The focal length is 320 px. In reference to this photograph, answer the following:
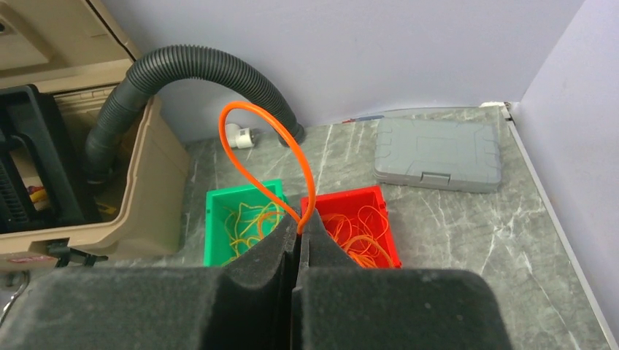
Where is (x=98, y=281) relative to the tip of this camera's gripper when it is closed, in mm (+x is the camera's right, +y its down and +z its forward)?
(-17, -8, -117)

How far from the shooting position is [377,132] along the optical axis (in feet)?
1.835

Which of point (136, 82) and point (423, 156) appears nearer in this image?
point (136, 82)

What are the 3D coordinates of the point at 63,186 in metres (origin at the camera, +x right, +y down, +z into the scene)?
(-0.407, 0.021, 0.507)

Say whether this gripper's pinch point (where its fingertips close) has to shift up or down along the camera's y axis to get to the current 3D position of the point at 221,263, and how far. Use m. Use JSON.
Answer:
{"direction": "down", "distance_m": 0.115}

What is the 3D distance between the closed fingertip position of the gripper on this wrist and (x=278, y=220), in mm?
351

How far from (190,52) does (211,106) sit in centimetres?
16.4

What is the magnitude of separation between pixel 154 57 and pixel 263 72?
16.5cm

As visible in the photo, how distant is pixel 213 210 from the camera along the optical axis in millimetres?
486

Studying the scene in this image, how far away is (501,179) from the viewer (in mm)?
493

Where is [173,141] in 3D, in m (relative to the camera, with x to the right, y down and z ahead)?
(-0.249, -0.056, 0.554)

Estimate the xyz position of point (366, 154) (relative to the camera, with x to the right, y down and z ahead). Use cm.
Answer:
(9.6, -3.6, 59.0)

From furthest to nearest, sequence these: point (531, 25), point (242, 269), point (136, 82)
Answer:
point (531, 25) > point (136, 82) > point (242, 269)

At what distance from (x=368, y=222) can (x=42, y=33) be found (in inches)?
21.31

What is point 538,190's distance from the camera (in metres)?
0.519

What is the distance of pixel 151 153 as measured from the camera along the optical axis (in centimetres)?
47.2

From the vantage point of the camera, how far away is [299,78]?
537 mm

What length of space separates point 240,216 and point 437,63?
1.371 ft

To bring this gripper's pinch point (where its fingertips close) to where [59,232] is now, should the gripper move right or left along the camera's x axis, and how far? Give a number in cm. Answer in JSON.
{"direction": "left", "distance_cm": 30.6}

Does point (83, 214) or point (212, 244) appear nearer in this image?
point (212, 244)

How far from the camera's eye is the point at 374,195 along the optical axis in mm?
470

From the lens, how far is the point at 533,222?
1.615ft

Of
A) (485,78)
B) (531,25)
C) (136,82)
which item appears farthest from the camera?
(485,78)

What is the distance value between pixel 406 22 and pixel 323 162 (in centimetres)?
26.6

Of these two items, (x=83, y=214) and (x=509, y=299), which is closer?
(x=509, y=299)

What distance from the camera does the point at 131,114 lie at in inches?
18.23

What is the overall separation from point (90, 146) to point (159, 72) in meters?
0.191
